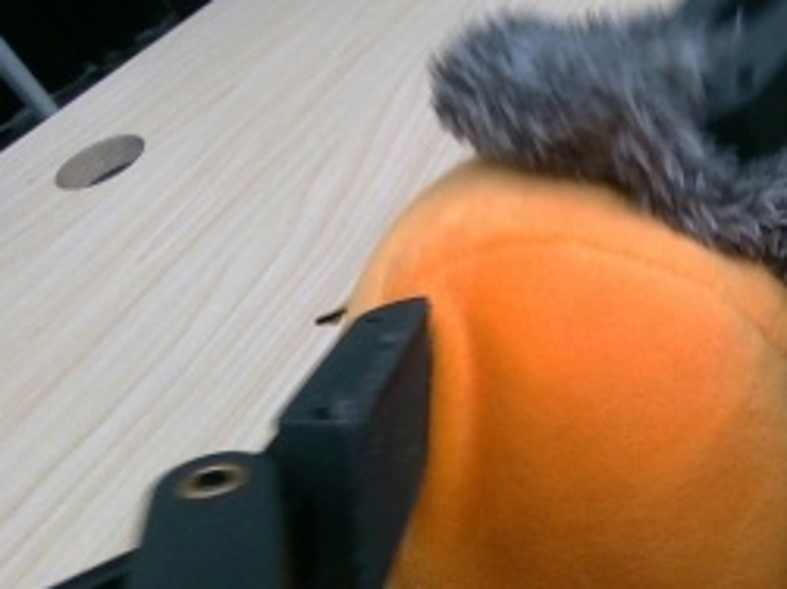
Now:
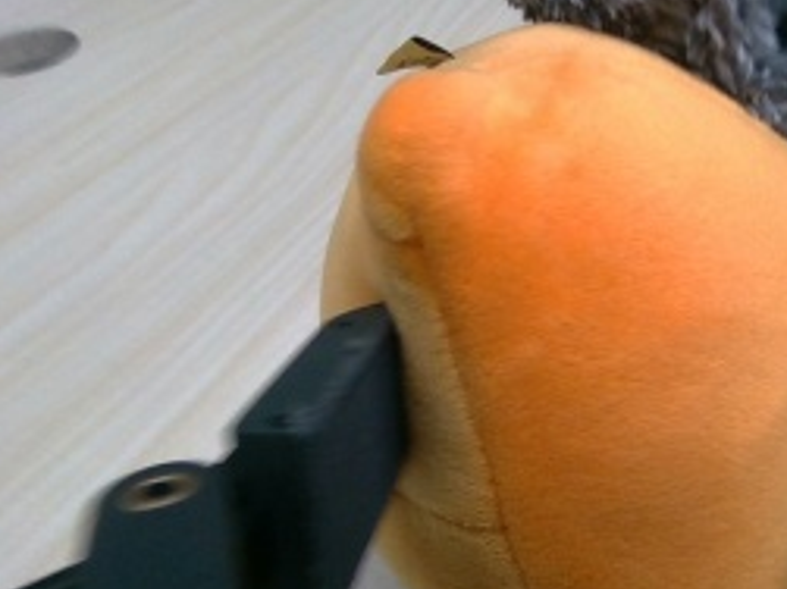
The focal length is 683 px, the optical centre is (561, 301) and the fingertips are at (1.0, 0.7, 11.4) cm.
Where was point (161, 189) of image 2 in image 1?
[225, 271]
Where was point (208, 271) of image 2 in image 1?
[272, 342]
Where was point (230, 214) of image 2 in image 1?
[286, 285]
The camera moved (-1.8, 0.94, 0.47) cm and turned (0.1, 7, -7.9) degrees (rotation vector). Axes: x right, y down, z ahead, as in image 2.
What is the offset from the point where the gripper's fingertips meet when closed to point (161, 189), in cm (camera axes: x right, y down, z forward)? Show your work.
Same point in image 1: (225, 271)
Lens distortion: small
With the camera's turn undone = (225, 271) rotated by (-0.1, -7, 7.9) degrees = (122, 215)
Parallax in x = 122 - 161 = -39 px
Pixels from centre = 122 - 561 = -439 px
Depth = (focal length * move right - pixels from centre * move ahead) / parallax = (683 * (-1.8) - (-439) * 0.47) / (-39) = (-1229.4 - (-206.33)) / (-39) = -1023.07 / (-39) = 26.2 cm
Right of the camera ~ -15.5 cm
Down from the camera ~ -4.3 cm
Offset = (right, down, depth) - fingertips = (-15.5, -4.3, 26.2) - (1.0, 0.7, 11.4) = (-16.5, -5.0, 14.8) cm
Would closing now pinch that exact spot? no
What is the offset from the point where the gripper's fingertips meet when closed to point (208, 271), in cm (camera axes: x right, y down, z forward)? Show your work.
Same point in image 1: (272, 342)
Lens distortion: small
With the camera's turn undone = (272, 342) rotated by (-0.1, -7, 7.9) degrees = (165, 297)
Parallax in x = 165 - 208 = -43 px
Pixels from centre = 165 - 561 = -396 px
Depth = (focal length * move right - pixels from centre * move ahead) / parallax = (683 * (-1.8) - (-396) * 0.47) / (-43) = (-1229.4 - (-186.12)) / (-43) = -1043.28 / (-43) = 24.3 cm
Right of the camera = (x - centre x) * depth / focal length = (208 - 561) * 24.3 / 683 = -12.6 cm
Down from the camera = (y - centre y) * depth / focal length = (271 - 301) * 24.3 / 683 = -1.1 cm
Offset = (right, down, depth) - fingertips = (-12.6, -1.1, 24.3) - (1.0, 0.7, 11.4) = (-13.6, -1.8, 12.9) cm
Would closing now pinch that exact spot? no
